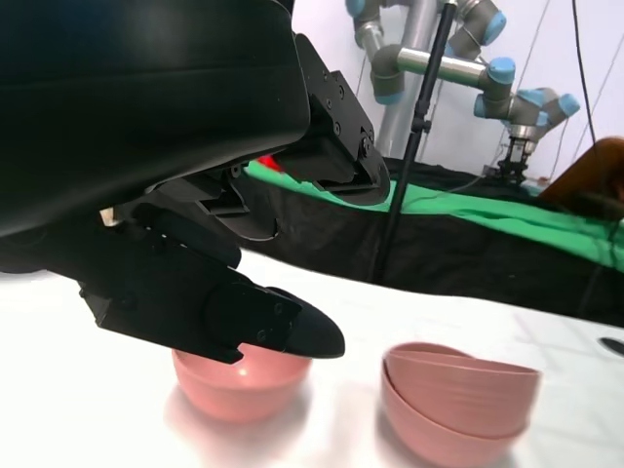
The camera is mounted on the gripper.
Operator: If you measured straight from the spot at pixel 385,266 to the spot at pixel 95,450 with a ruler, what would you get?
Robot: 69.5 centimeters
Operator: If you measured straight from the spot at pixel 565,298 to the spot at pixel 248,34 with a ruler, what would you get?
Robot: 96.5 centimeters
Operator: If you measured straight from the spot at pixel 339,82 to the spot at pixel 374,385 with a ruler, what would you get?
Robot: 34.1 centimeters
